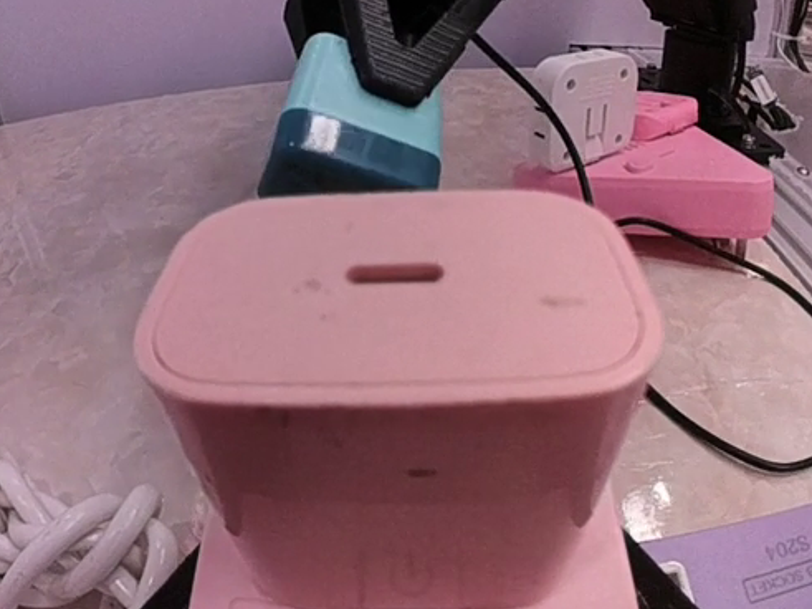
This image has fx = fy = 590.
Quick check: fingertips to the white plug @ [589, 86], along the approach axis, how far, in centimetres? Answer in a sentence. The approach-axis offset between the TCP and the white plug @ [589, 86] is 20.9 centimetres.
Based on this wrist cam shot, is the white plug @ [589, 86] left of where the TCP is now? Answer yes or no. No.
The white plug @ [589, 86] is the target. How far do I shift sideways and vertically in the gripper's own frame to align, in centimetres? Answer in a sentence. In the gripper frame, pointing the fingers straight at the white plug @ [589, 86] calls for a shift of 8.9 centimetres to the right and 4.9 centimetres up.
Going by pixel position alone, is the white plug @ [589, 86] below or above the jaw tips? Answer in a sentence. In the photo, the white plug @ [589, 86] is above the jaw tips.
